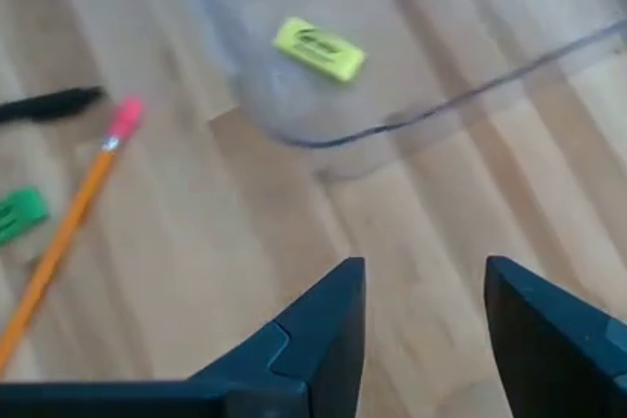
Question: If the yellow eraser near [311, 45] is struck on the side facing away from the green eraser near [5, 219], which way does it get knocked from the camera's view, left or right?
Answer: left

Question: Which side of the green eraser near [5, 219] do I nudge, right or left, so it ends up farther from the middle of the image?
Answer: right

